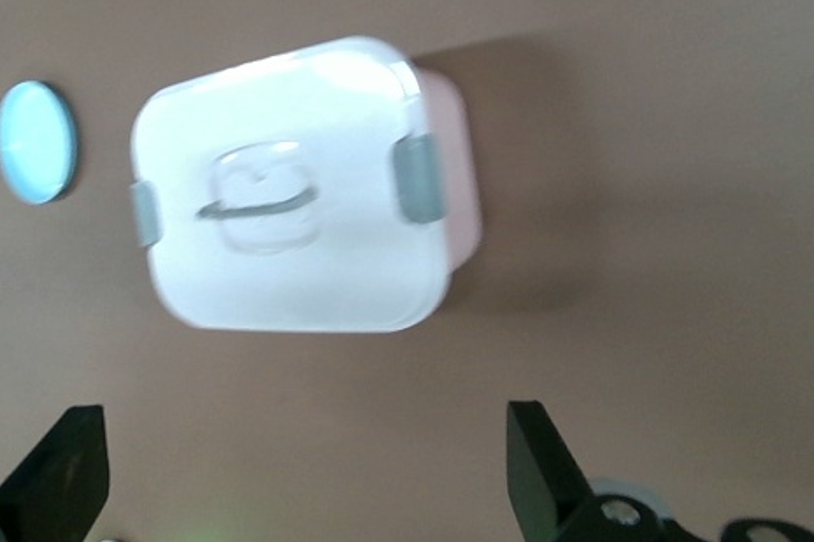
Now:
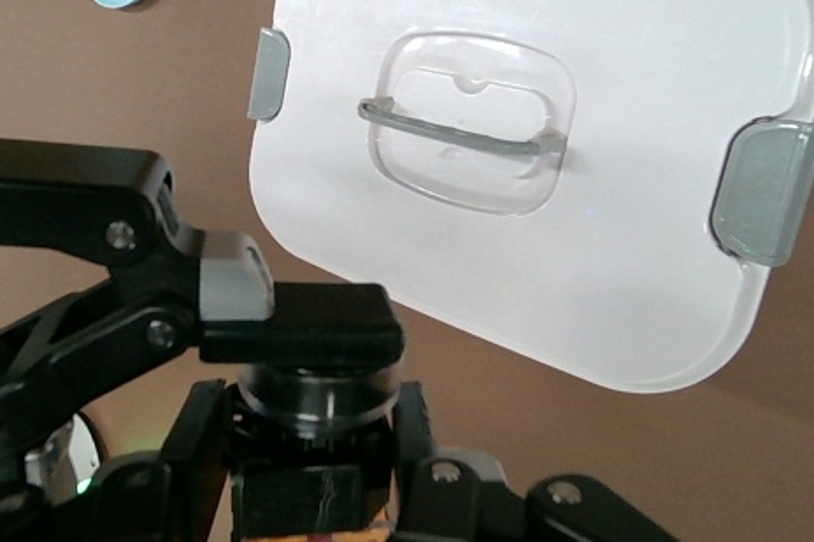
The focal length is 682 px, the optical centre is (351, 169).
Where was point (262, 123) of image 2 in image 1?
[154, 246]
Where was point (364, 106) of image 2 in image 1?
[202, 211]
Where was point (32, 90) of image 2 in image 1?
[2, 288]
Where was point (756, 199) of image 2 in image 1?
[412, 186]
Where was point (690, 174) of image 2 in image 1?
[380, 185]
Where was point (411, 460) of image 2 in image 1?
on the gripper
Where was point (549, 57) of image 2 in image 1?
[292, 144]
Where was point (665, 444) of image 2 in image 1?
[499, 367]
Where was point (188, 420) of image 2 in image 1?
on the gripper
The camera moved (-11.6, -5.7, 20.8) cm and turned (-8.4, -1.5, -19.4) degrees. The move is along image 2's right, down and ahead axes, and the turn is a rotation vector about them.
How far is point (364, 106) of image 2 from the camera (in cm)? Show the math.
Same point in image 1: (202, 211)
Lens distortion: small
With the camera's turn undone = (202, 211) rotated by (8.4, 1.5, 19.4) degrees = (231, 64)
Parallax in x = 231 - 364 = -133 px
Pixels from centre = 231 - 351 = -120 px
Depth = (focal length * move right - pixels from centre * move ahead) / parallax = (682 * (-11.6) - (-120) * 20.8) / (-133) = (-7911.2 - (-2496)) / (-133) = -5415.2 / (-133) = 40.7 cm
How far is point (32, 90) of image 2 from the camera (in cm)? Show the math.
Same point in image 1: (2, 288)
Lens distortion: small
With the camera's turn undone = (2, 288) rotated by (8.4, 1.5, 19.4) degrees = (22, 71)
Parallax in y = 71 - 90 = -19 px
Pixels from centre = 71 - 169 = -98 px
Depth = (focal length * move down - pixels from centre * move ahead) / parallax = (682 * (-5.7) - (-98) * 20.8) / (-19) = (-3887.4 - (-2038.4)) / (-19) = -1849 / (-19) = 97.3 cm
